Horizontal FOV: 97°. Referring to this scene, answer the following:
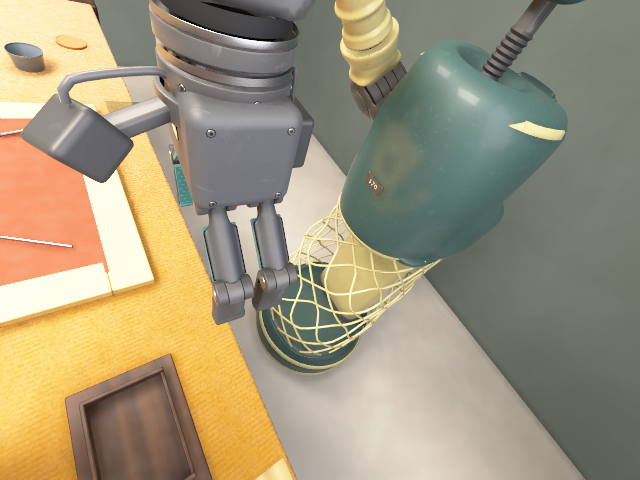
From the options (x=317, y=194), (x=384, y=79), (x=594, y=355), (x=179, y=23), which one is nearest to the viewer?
(x=179, y=23)

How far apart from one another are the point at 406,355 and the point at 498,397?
64.0 centimetres

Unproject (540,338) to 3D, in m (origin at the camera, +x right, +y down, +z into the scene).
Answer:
(1.256, 0.561, 1.625)

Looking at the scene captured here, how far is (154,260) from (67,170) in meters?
0.36

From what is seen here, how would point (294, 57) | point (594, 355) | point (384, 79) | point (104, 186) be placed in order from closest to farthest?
1. point (294, 57)
2. point (384, 79)
3. point (104, 186)
4. point (594, 355)

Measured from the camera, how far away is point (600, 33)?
1172mm

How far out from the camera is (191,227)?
1708mm

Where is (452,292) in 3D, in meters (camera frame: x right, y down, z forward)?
(0.930, 0.368, 2.002)

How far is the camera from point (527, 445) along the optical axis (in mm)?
1617

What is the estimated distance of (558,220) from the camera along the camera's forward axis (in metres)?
1.43

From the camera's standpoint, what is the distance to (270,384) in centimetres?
134.7

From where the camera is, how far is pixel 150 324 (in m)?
0.65

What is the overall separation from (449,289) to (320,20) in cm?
238.6

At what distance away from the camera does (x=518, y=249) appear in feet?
5.26

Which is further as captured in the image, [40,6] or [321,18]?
[321,18]

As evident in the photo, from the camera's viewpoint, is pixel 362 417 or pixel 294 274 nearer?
pixel 294 274

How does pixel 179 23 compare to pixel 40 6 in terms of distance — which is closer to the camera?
pixel 179 23

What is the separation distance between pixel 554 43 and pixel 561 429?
204.6 cm

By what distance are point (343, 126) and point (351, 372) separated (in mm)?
1926

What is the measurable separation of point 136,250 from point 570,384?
2156 millimetres

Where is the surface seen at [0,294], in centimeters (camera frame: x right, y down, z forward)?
(-63.6, 10.8, 56.7)

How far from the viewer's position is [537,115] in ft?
1.68

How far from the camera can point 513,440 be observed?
5.268ft
